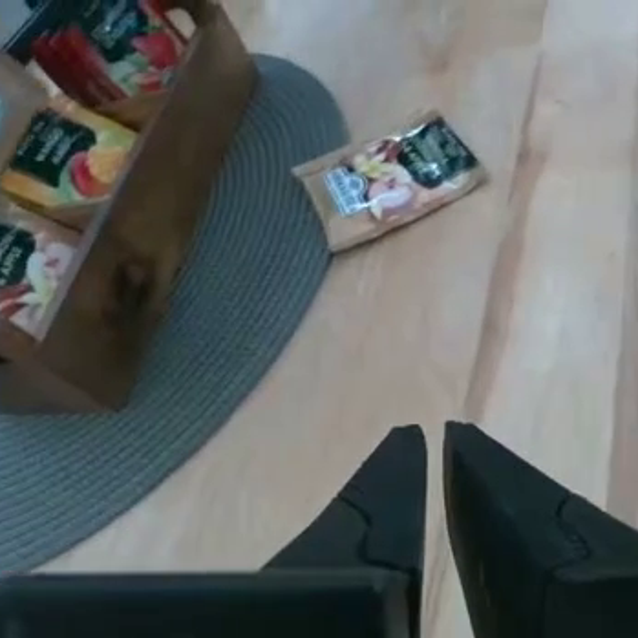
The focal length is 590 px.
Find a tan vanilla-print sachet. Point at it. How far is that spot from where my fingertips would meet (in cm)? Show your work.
Where the fingertips would meet: at (427, 438), depth ~ 11.0 cm
Tan vanilla-print sachet: at (390, 180), depth ~ 26.8 cm
Forward = object depth - fingertip depth = 26.8 - 11.0 = 15.8 cm
Right of the fingertips ~ -0.2 cm
Down from the fingertips ~ -8.9 cm
Straight-line distance = sqrt(forward**2 + right**2 + down**2) = sqrt(15.8**2 + (-0.2)**2 + (-8.9)**2) = 18.1 cm
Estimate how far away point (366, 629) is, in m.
0.036
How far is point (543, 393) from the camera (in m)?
0.191
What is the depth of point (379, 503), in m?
0.073
